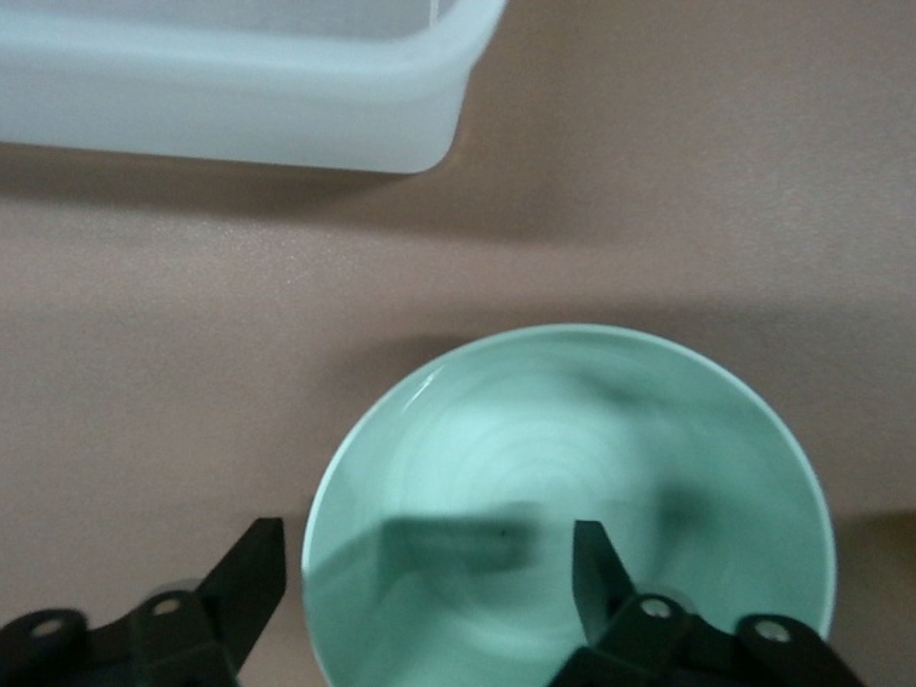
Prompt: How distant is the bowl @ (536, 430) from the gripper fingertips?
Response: 5.0 centimeters

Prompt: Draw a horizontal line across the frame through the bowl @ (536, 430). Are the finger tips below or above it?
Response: below

